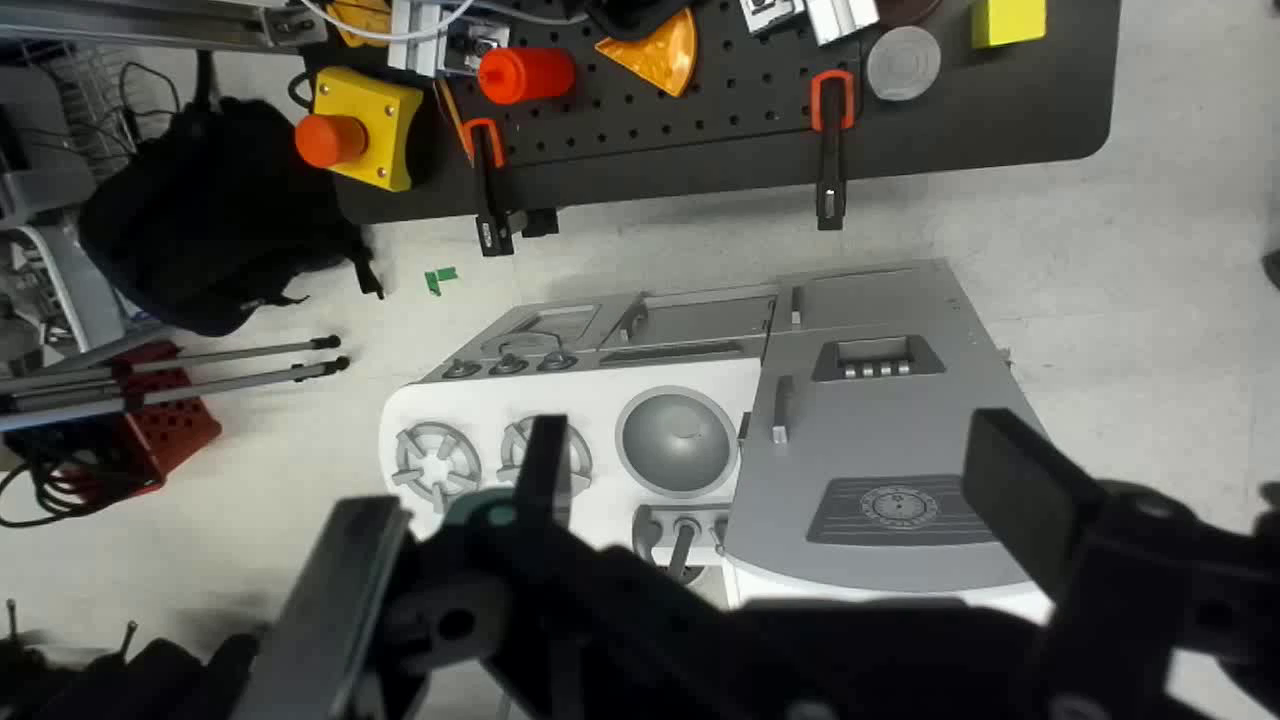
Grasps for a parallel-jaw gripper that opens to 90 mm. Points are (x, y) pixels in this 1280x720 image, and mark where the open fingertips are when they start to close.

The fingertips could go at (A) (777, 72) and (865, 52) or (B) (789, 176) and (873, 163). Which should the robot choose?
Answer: B

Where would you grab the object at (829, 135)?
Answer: [[805, 150], [858, 144]]

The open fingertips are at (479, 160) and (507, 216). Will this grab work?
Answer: No

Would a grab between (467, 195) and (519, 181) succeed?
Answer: Yes

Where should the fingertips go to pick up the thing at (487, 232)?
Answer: [[467, 205], [519, 185]]

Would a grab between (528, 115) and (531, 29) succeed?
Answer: Yes

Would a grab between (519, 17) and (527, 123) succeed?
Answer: Yes

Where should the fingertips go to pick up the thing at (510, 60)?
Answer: [[520, 112], [527, 31]]

